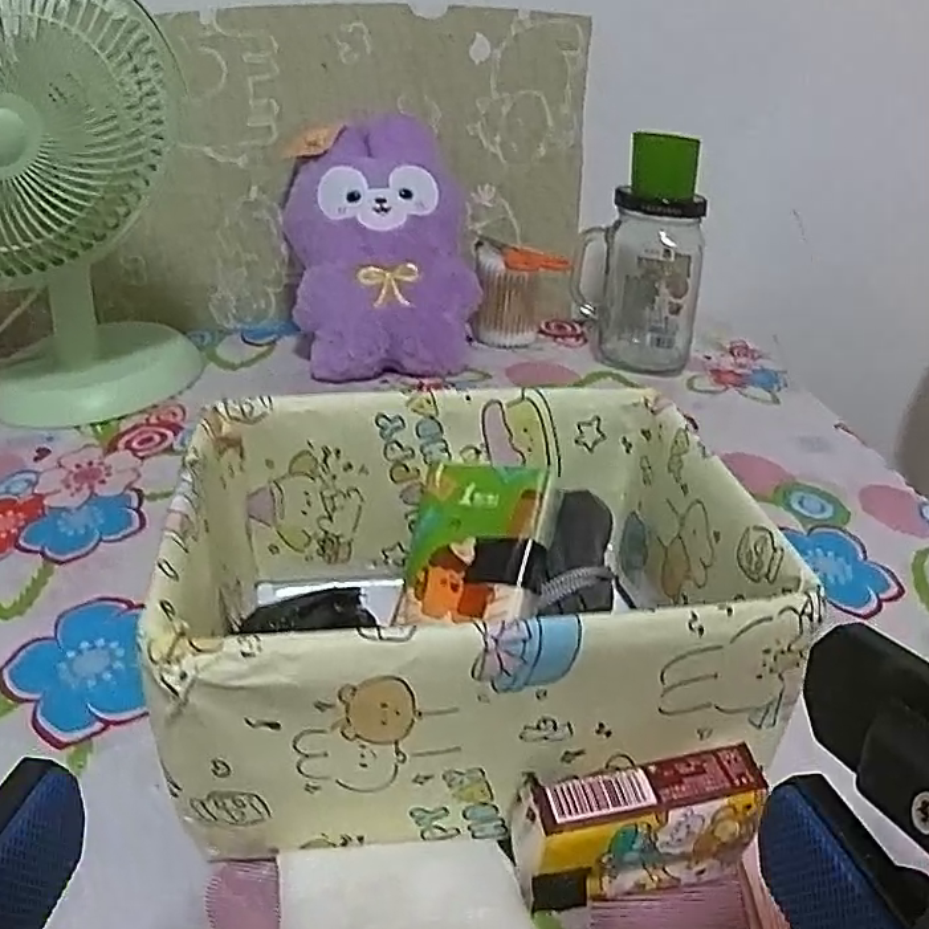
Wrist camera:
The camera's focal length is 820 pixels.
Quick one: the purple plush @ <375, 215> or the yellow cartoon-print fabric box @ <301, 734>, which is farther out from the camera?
The purple plush.
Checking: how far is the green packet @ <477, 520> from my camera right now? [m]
0.303 metres.
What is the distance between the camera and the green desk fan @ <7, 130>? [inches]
14.9 inches.
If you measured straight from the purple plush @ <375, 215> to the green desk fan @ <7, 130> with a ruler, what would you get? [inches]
10.8 inches.
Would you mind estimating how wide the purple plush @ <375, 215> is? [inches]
4.8 inches.
